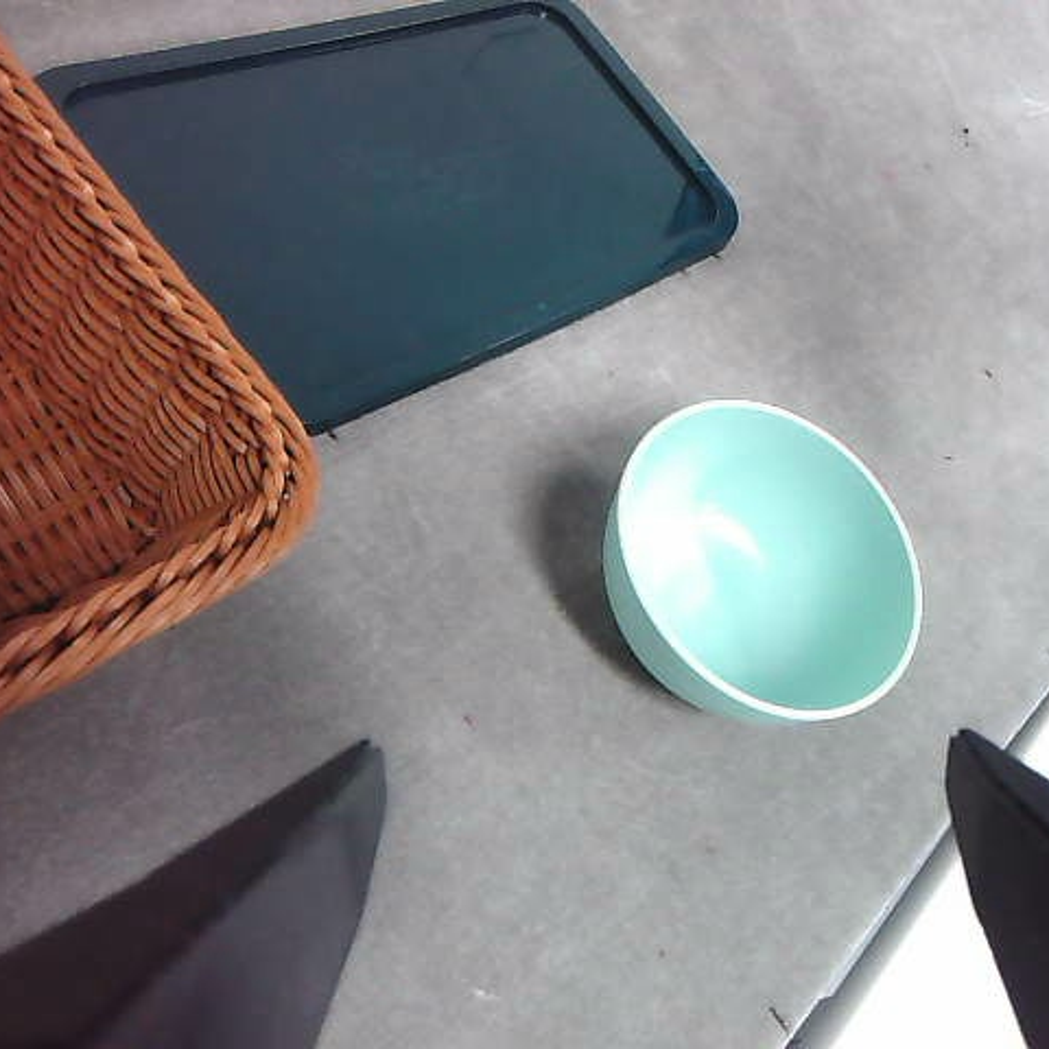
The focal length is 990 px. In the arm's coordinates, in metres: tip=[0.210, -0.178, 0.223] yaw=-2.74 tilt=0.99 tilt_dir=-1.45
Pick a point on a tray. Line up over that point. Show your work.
Tray: pixel (372, 197)
Going straight down, the gripper lands at: (398, 995)
Error right in the image ≈ -0.056 m
Error up in the image ≈ 0.283 m
Image right, in the arm's axes = (cos(yaw), sin(yaw)) = (cos(-2.74), sin(-2.74)) = (-0.920, -0.391)
Image up, in the arm's axes = (-sin(yaw), cos(yaw)) = (0.391, -0.920)
Move = error right * image right + error up * image up = -0.056 * (-0.920, -0.391) + 0.283 * (0.391, -0.920) = (0.162, -0.238) m
New position = tip + move = (0.210, -0.178) + (0.162, -0.238) = (0.372, -0.416) m
Distance to move = sqrt(0.162^2 + (-0.238)^2) = 0.288 m
Lined up to begin with (within 0.02 m)? 0.288 >= 0.02, so no
